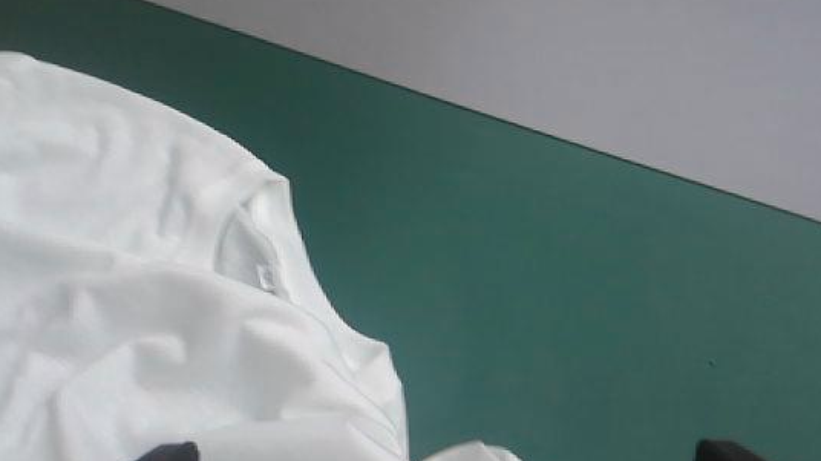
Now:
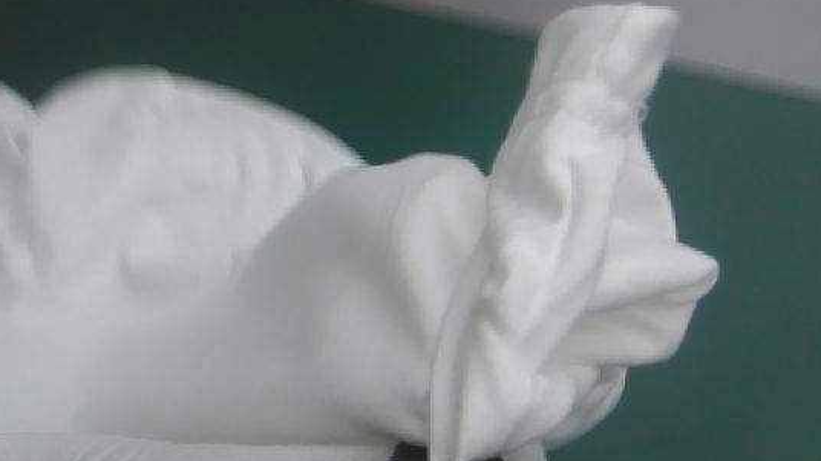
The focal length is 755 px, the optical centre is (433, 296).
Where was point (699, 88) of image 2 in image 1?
[568, 159]
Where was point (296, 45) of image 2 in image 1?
[191, 73]
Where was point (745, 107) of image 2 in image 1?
[606, 180]
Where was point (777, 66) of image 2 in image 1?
[633, 148]
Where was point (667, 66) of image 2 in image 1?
[541, 137]
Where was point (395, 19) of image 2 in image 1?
[293, 62]
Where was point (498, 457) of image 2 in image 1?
on the gripper
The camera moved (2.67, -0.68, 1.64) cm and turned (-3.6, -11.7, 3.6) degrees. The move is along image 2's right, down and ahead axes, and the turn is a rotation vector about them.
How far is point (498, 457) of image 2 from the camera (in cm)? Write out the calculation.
Same point in image 1: it moves with the camera, so can't triangulate
Depth: about 11.1 cm
